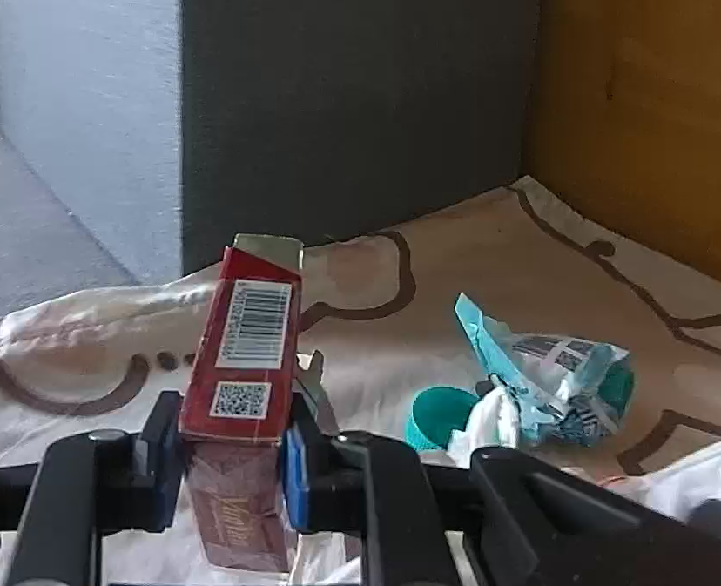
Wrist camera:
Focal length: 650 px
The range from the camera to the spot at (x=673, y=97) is 47.8 cm.
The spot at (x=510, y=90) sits 53.6 cm from the camera.
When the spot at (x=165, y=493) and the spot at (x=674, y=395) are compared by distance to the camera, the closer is the spot at (x=165, y=493).
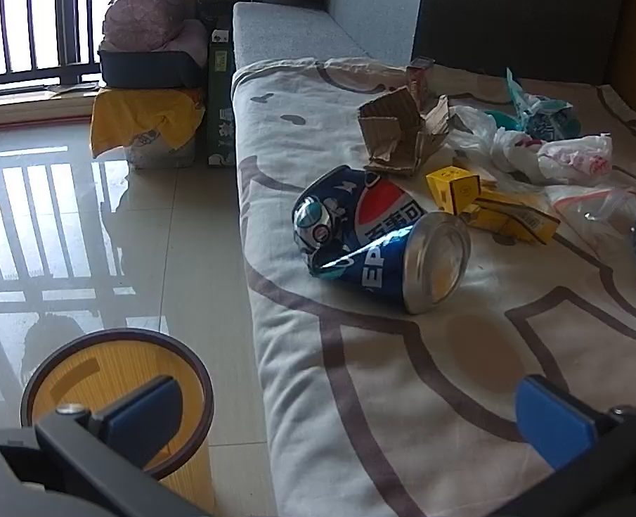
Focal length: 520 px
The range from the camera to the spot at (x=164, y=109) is 143.9 cm.
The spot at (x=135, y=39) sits 136.0 cm from the camera.
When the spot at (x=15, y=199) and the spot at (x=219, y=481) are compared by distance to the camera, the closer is the spot at (x=219, y=481).
